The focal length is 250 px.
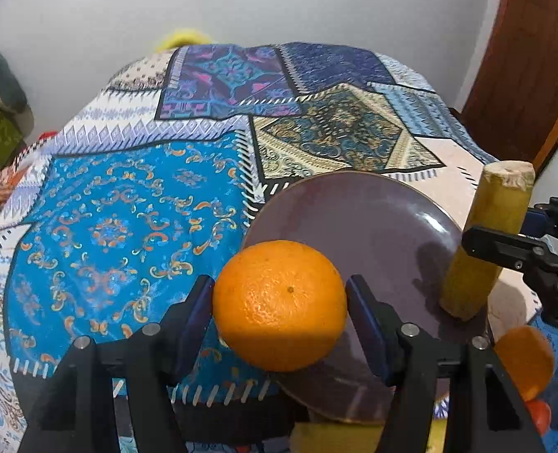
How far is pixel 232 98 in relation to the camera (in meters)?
0.324

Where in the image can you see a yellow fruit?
(335, 448)

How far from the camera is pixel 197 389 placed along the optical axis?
4.83 inches

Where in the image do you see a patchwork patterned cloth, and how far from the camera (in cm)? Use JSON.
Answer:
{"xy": [124, 228], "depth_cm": 17.9}

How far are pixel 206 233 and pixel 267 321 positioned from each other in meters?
0.109

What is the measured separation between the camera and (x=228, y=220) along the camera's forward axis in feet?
0.620

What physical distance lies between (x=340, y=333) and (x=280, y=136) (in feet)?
0.791

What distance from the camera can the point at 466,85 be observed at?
1409 millimetres

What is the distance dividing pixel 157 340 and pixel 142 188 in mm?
185

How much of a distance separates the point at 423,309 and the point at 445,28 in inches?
74.26

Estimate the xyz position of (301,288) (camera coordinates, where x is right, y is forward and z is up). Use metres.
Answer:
(0.009, 0.098, -0.025)

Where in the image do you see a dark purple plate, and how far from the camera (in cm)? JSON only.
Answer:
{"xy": [364, 216], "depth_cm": 20.0}

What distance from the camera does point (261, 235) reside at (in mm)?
175

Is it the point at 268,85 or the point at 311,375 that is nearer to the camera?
the point at 311,375

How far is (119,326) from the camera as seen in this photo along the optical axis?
0.448ft

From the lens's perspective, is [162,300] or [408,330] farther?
[162,300]

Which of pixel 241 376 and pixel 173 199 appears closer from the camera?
pixel 241 376

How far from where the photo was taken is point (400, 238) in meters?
0.193

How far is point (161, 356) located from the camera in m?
0.066

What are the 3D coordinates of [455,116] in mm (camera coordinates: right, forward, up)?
(1510, 1628, 921)
